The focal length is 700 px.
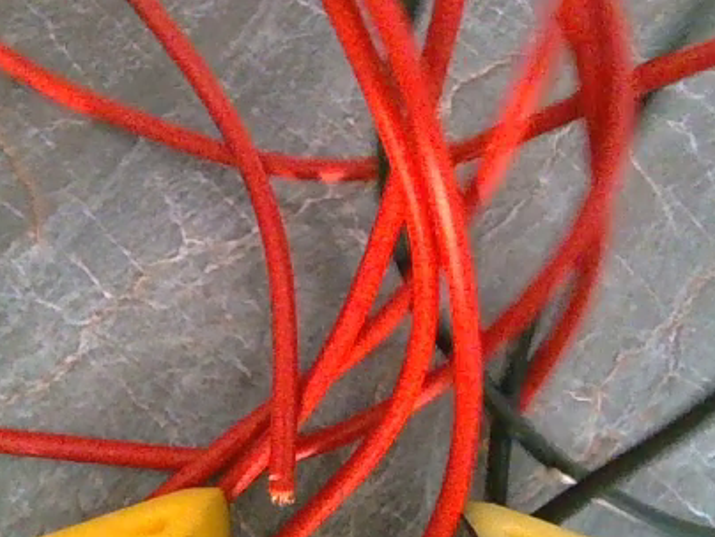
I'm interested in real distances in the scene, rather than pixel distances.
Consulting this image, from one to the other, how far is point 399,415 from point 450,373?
13 mm

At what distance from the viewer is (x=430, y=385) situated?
0.103m

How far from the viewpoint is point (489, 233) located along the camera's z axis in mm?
112

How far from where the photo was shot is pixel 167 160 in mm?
103

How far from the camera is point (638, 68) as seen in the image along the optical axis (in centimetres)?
12.5

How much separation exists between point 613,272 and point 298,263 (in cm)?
5.2

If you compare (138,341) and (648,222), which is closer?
(138,341)

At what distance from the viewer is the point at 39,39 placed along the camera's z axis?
10.3 cm

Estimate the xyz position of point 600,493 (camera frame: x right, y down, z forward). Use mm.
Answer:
(37, 34, 106)

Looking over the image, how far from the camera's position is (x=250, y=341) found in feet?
0.329

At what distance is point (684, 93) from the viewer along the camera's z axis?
0.415ft

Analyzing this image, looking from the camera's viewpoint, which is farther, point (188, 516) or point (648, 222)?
point (648, 222)

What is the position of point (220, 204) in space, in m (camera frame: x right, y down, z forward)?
(-0.020, -0.009, 0.103)

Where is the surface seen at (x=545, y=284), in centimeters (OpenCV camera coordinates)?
(3.0, 0.3, 11.2)

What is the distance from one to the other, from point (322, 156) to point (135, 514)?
2.28 inches

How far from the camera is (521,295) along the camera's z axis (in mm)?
111

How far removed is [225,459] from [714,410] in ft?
0.258

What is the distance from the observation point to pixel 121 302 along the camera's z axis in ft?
0.319

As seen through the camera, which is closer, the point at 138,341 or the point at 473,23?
the point at 138,341

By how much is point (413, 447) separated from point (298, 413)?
19 millimetres
